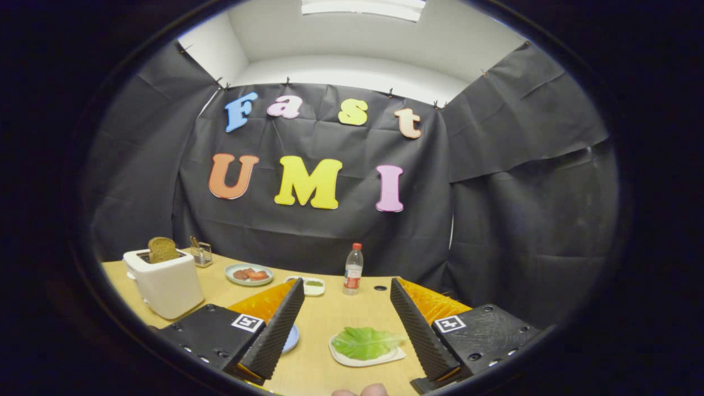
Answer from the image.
Find the worktop and give the pixel. Don't guess: give 'N/A' if it isn't shown.
(x=327, y=325)
Do you have the bottle in sight? Return a boolean.
True
